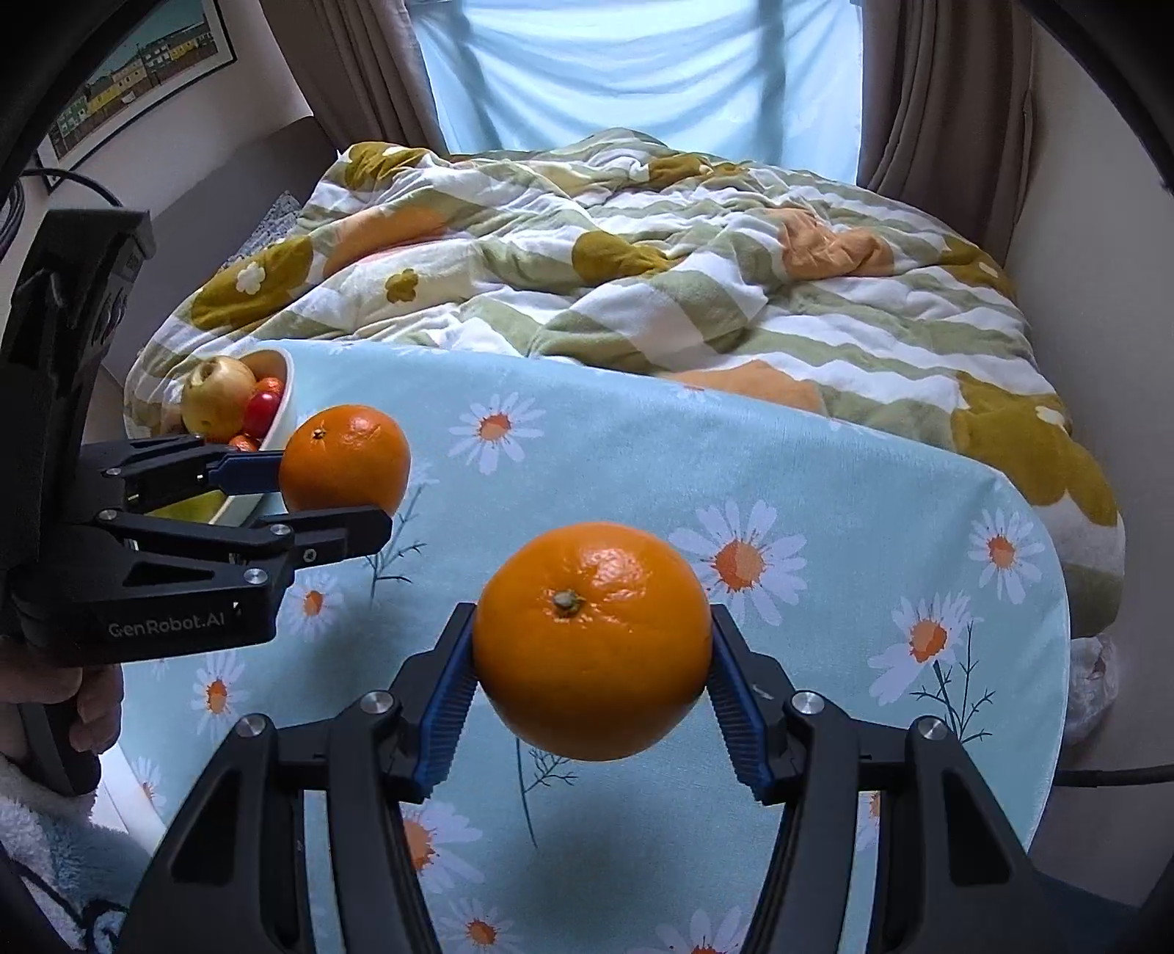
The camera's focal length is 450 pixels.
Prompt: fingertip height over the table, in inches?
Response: The fingertips are 2.1 in off the table.

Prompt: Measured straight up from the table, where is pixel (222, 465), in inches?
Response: Pixel (222, 465) is 3.5 in above the table.

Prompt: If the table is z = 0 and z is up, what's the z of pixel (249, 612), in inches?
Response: Pixel (249, 612) is 4.2 in above the table.

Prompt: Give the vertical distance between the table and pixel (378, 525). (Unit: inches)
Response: Relative to the table, the height of pixel (378, 525) is 2.3 in.

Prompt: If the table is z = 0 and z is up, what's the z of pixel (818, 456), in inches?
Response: Relative to the table, the height of pixel (818, 456) is 0.0 in.

